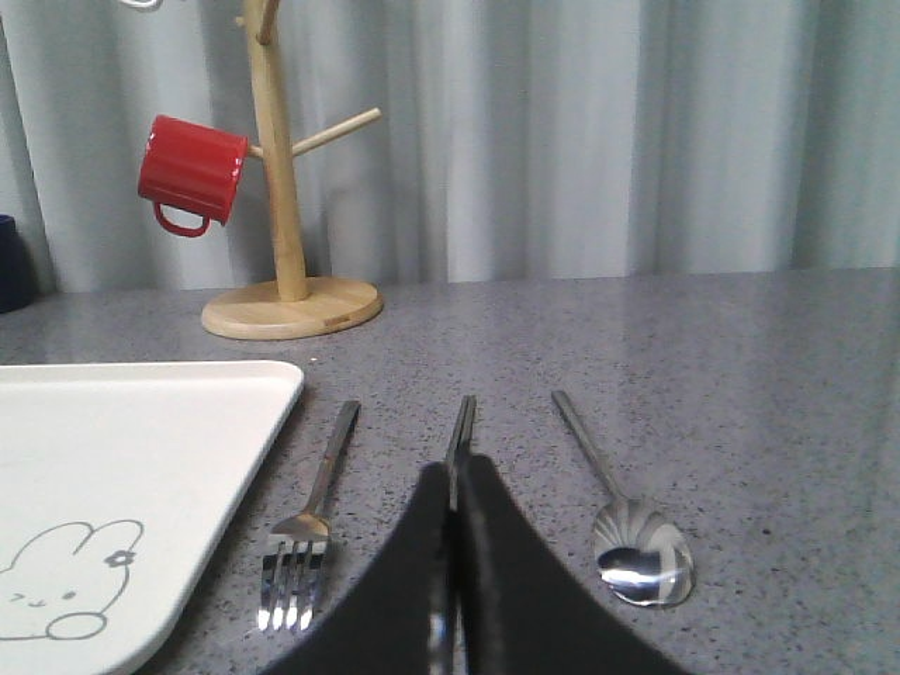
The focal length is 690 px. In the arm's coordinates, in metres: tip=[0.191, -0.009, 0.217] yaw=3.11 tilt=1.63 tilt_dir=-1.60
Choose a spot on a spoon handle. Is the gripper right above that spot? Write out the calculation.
Spoon handle: pixel (595, 456)
Going straight down, the gripper lands: below the image
Gap right in the image ≈ 0.063 m
Gap up in the image ≈ 0.206 m
Image right, in the arm's axes = (cos(yaw), sin(yaw)) = (cos(3.11), sin(3.11)) = (-1.000, 0.032)
Image up, in the arm's axes = (-sin(yaw), cos(yaw)) = (-0.032, -1.000)
Move = gap right · image right + gap up · image up = 0.063 · (-1.000, 0.032) + 0.206 · (-0.032, -1.000) = (-0.070, -0.204) m
Goal = tip + move = (0.191, -0.009) + (-0.070, -0.204) = (0.121, -0.213) m
Length of the move = √((-0.070)² + (-0.204)²) = 0.216 m
Lined up (within 0.02 m)? 0.216 ≥ 0.02, so no
